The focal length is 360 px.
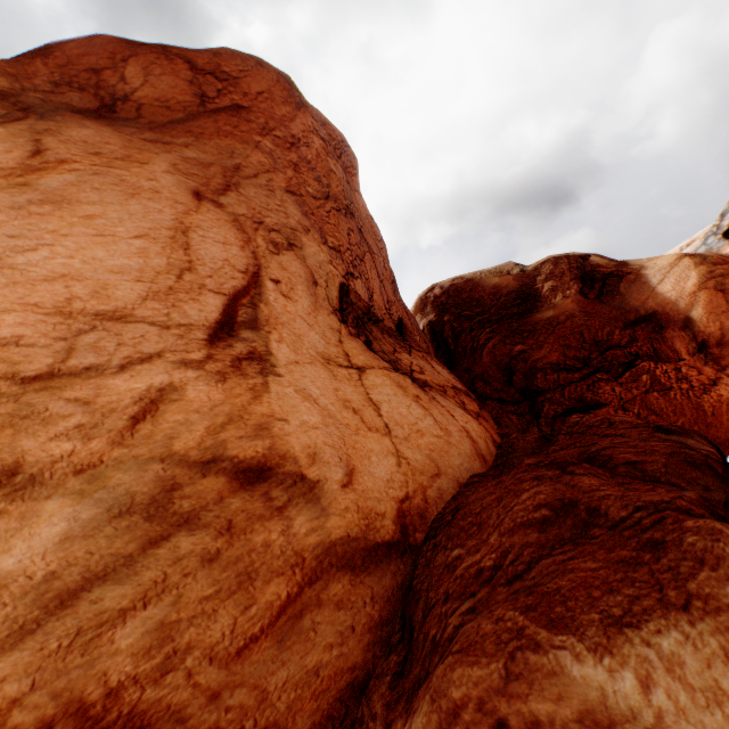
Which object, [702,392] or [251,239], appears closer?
[251,239]

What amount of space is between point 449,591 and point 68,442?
15.8 ft

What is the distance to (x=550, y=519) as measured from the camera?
401cm

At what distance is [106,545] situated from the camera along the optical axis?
4.07 m

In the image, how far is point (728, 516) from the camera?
3.30 meters

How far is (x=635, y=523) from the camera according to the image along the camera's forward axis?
3.37m

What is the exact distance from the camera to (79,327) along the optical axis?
488cm

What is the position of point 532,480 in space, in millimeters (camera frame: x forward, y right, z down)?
(4578, 2110, 1452)

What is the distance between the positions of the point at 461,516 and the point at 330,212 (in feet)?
27.9

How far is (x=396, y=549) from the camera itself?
17.2 ft

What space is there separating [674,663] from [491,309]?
744 inches

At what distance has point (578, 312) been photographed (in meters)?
17.2

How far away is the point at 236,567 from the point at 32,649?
184 centimetres

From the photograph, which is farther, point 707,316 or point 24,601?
point 707,316

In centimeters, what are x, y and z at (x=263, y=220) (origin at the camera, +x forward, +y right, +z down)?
(788, -218, -312)

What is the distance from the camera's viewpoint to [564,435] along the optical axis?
20.4ft

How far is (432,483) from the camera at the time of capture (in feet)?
20.5

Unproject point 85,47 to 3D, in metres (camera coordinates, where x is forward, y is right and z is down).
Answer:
(8.93, -6.82, -7.77)

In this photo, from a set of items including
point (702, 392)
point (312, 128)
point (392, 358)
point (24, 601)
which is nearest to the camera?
point (24, 601)

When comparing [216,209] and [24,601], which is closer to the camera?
[24,601]

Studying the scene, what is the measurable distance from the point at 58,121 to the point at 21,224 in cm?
365

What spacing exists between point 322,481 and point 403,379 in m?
3.38

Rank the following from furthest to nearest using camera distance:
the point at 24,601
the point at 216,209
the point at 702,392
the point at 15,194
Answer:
the point at 702,392 → the point at 216,209 → the point at 15,194 → the point at 24,601
